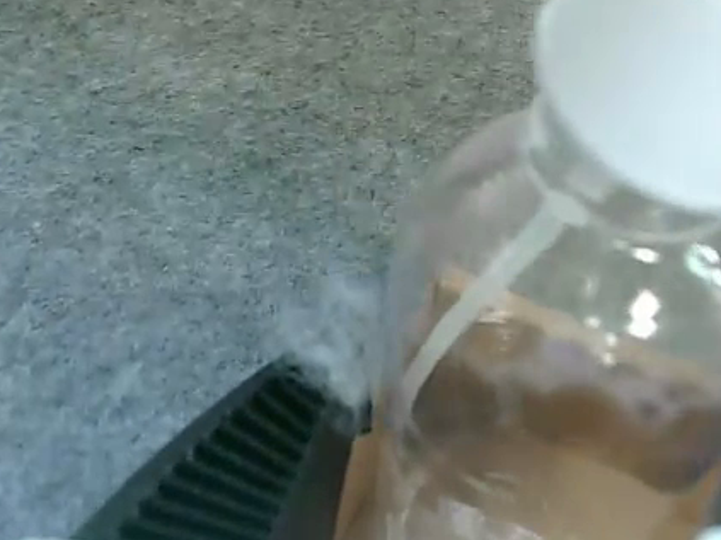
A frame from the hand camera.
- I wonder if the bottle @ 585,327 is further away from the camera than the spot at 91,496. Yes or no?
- No.
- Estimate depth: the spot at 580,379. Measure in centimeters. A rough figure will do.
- 10 cm.
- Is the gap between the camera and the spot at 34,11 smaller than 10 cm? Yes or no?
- No.
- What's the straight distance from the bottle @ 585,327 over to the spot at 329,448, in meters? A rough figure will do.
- 0.04 m.
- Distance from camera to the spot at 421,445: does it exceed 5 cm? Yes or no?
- Yes.
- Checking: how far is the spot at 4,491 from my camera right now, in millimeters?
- 151 mm.
